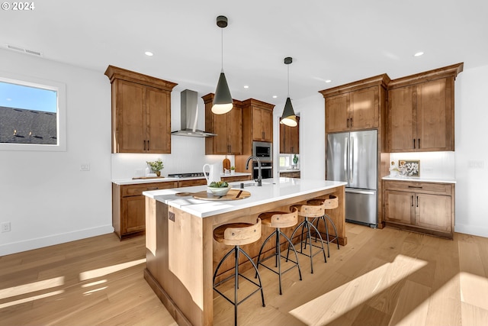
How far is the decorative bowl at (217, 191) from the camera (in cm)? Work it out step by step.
Endpoints: (206, 190), (229, 190)
Real span: about 20.0 cm
Apparent span = 229 - 206 = 23 px
Focal length: about 220 px
Distance from the camera = focal length * real span / apparent span = 220 * 20.0 / 23 = 191.3 cm
